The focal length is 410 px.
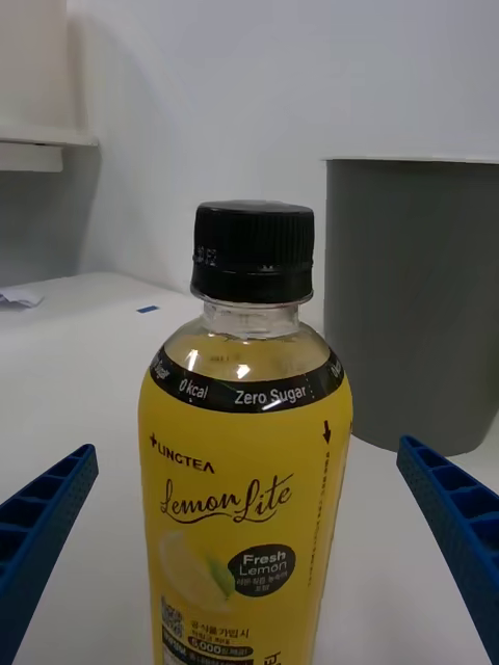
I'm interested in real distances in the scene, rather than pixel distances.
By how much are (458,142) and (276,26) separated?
260 millimetres

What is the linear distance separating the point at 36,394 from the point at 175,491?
1.142 feet

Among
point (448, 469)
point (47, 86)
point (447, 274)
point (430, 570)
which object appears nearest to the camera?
point (448, 469)

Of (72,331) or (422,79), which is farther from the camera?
(72,331)

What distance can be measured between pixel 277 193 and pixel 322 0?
0.21 m

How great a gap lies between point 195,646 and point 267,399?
0.10m

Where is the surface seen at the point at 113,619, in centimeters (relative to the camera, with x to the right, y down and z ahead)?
(-6.9, 14.7, 20.7)

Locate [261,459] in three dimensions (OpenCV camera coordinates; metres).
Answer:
(0.004, 0.033, 0.108)

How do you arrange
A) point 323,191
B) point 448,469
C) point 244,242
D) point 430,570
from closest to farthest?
point 244,242 < point 448,469 < point 430,570 < point 323,191

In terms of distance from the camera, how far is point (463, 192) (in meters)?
0.25

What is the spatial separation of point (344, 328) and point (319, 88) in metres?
0.30

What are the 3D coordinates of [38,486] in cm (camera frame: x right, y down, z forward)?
(-6.4, 4.7, 12.3)

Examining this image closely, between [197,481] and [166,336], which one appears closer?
[197,481]

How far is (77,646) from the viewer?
19.5cm

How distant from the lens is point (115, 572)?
23.2cm

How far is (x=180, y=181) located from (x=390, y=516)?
0.57 metres

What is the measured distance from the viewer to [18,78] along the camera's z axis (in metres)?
0.74

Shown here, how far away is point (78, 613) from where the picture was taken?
21.0cm

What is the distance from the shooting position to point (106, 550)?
245mm

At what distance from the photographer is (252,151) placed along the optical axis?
0.55m

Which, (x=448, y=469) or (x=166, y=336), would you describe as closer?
(x=448, y=469)

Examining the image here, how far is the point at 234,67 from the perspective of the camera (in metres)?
0.53

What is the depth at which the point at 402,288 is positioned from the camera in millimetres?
291
